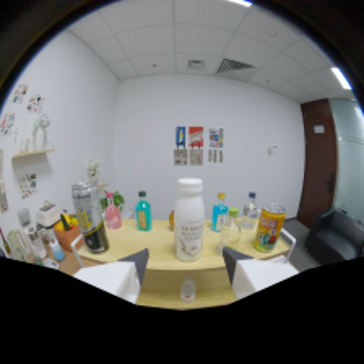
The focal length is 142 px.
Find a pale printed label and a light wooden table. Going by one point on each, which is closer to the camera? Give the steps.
Pale printed label: at (190, 238), depth ≈ 22.2 cm
Light wooden table: at (155, 247), depth ≈ 27.4 cm
Depths: 22.2 < 27.4
Closer to the camera: pale printed label
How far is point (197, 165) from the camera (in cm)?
204.0
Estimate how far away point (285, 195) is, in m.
2.194
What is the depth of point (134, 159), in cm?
200.0
